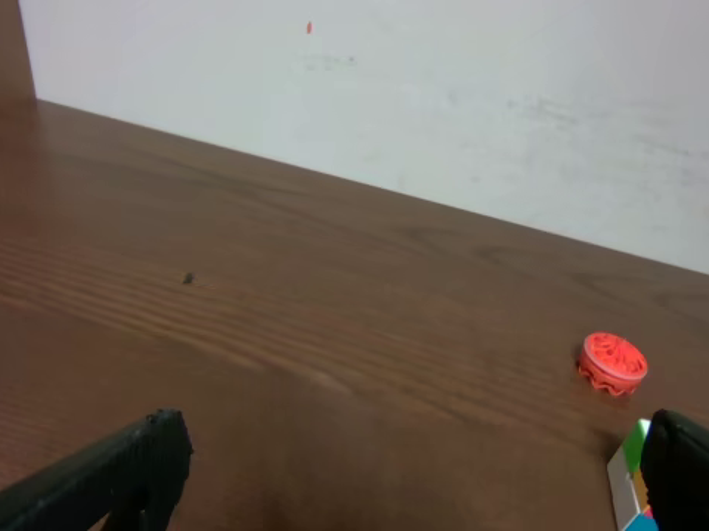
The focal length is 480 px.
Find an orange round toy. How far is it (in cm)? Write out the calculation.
Location: (613, 363)
Edge pixels: (582, 353), (644, 375)
Apparent size = √((644 − 582)² + (375 − 353)²) = 66 px
Real size ≈ 4.9 cm
Depth = focal length × real size ÷ apparent size = 480 × 4.9 ÷ 66 = 35.6 cm
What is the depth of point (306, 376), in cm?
32.6
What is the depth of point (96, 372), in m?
0.292
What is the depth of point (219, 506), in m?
0.241
